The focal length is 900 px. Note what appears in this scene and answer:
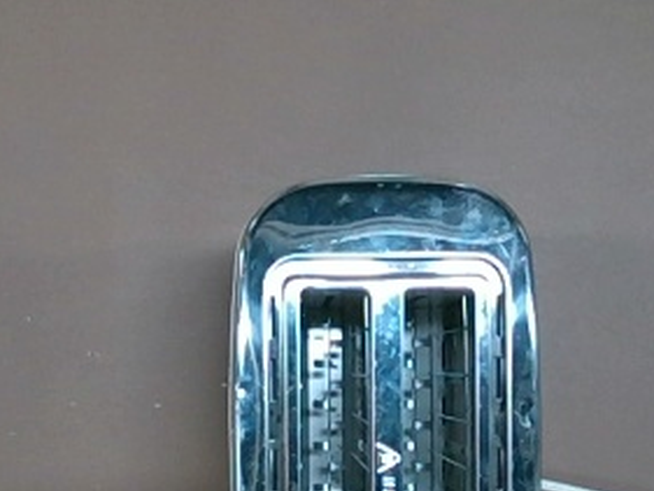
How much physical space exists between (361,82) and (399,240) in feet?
0.757

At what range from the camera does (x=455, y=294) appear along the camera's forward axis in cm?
47.6

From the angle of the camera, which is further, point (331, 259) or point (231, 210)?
point (231, 210)

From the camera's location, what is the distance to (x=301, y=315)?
0.453 metres

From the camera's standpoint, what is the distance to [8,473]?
609 mm

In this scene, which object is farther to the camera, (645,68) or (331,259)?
(645,68)

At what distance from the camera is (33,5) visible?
65.5 cm

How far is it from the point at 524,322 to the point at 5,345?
366mm

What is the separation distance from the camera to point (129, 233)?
63.5 cm

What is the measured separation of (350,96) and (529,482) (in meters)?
0.317

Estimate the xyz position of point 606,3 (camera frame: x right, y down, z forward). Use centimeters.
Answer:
(19.7, -16.9, 67.2)

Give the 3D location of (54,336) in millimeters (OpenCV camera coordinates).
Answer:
(-192, 64, 624)

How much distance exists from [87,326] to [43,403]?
0.063 metres

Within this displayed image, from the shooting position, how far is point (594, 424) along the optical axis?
2.067 feet

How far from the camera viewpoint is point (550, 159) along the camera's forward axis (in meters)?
0.655

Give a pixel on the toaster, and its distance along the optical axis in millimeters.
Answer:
(385, 422), 447 millimeters

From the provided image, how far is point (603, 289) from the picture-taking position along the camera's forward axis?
643 mm
